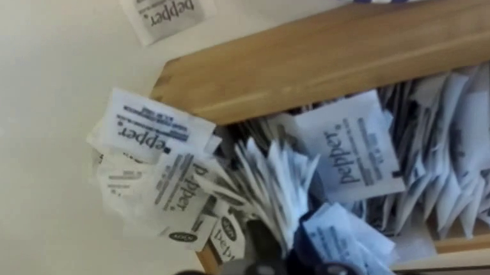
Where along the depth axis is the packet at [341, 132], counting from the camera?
0.156 m
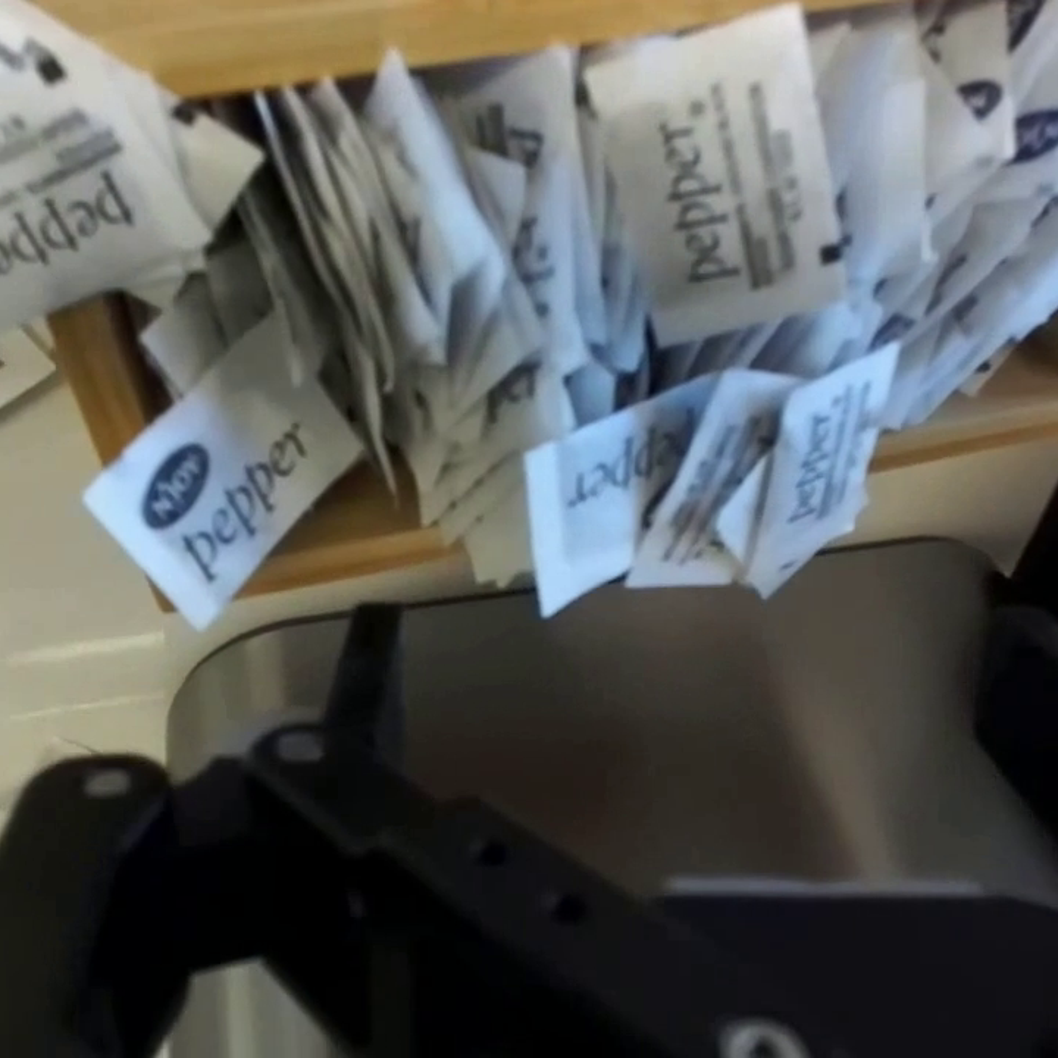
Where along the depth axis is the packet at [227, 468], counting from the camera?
0.146 m
